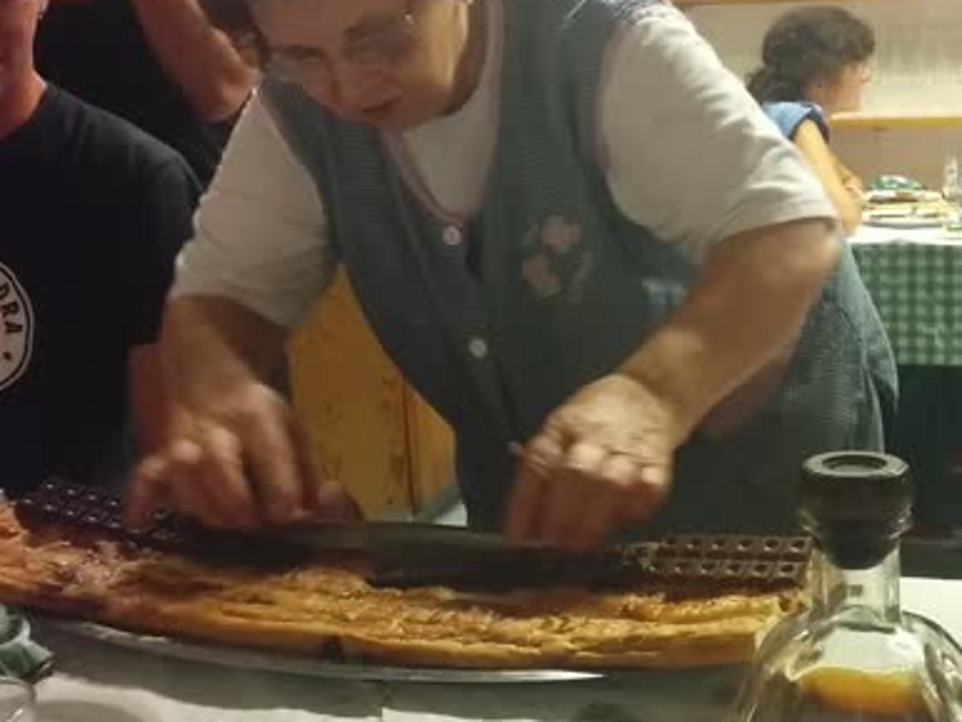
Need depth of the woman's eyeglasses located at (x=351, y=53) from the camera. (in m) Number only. 1.80
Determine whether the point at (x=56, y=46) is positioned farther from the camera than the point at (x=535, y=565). yes
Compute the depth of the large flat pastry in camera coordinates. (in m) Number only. 1.65
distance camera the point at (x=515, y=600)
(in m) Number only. 1.65
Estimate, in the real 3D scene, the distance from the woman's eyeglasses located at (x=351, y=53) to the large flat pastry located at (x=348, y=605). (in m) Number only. 0.47
